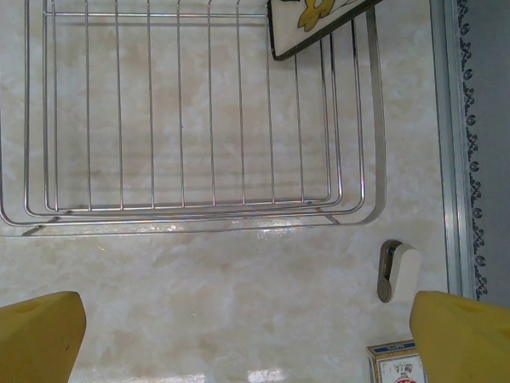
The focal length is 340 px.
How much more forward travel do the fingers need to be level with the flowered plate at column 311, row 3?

around 269mm

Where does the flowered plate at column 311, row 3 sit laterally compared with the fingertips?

right: 59mm

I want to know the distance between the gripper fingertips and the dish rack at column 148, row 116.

around 301mm

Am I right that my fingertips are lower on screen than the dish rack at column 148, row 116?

yes

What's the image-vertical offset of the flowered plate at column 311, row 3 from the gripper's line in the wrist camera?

up: 86mm

